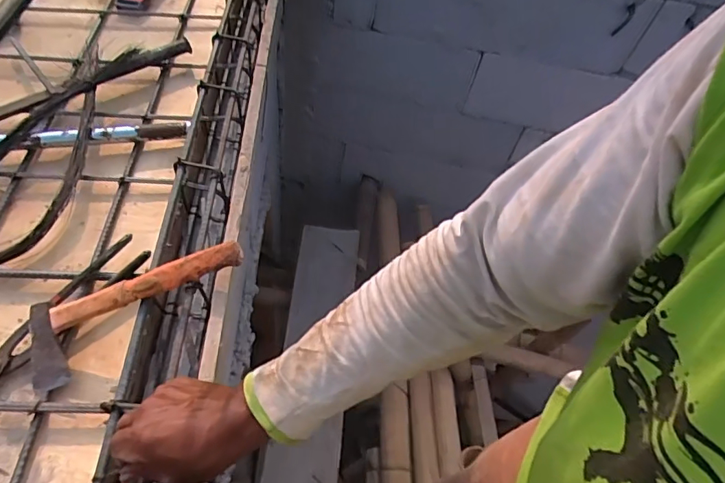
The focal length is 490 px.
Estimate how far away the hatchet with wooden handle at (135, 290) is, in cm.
52.6
